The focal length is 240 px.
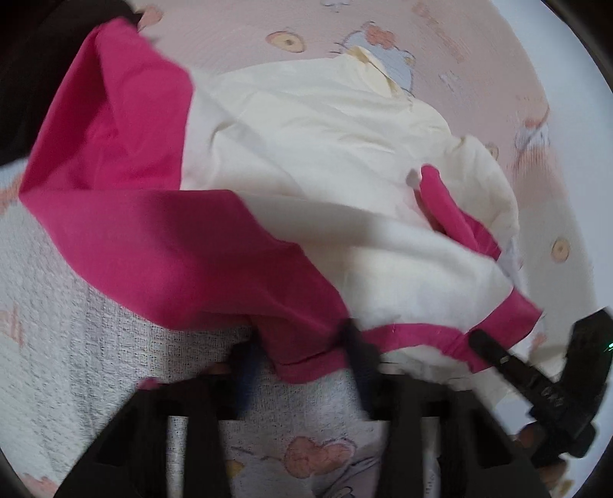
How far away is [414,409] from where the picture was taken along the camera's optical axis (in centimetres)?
5.2

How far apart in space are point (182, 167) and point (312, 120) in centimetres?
12.7

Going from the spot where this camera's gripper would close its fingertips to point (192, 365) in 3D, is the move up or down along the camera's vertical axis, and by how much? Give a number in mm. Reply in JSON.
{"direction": "down", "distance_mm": 28}

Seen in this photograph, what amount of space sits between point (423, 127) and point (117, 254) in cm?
39.3

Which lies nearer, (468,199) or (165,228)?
(165,228)

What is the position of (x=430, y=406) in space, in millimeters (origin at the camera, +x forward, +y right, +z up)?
(56, 40, -47)

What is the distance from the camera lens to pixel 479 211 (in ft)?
0.962

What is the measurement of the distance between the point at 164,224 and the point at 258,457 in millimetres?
137

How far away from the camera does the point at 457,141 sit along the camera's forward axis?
0.958 ft

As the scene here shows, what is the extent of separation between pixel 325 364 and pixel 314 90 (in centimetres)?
26.0

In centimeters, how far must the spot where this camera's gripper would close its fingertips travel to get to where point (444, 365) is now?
13.4

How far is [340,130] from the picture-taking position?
0.677 feet

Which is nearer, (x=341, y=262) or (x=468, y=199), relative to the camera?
(x=341, y=262)

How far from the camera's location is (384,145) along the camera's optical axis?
0.234 m

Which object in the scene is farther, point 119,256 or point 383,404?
point 119,256

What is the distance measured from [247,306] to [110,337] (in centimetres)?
9.2

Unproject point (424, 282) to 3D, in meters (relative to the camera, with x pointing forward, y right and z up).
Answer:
(0.141, 0.079, -0.016)

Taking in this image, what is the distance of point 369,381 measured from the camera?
7.0cm

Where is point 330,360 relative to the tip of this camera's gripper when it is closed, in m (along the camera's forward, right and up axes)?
(-0.011, 0.015, -0.021)

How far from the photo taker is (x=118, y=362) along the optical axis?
97 mm

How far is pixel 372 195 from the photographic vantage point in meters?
0.198

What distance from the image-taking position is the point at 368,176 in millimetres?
206

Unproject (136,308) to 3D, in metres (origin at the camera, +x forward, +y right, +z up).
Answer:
(0.095, -0.084, -0.026)

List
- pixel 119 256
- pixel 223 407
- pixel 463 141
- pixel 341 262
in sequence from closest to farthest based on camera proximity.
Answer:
1. pixel 223 407
2. pixel 119 256
3. pixel 341 262
4. pixel 463 141

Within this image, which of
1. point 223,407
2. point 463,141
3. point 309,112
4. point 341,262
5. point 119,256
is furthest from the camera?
point 463,141

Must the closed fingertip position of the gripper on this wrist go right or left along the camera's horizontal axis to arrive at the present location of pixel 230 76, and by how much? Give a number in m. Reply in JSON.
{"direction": "left", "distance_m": 0.072}

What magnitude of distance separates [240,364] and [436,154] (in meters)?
0.372
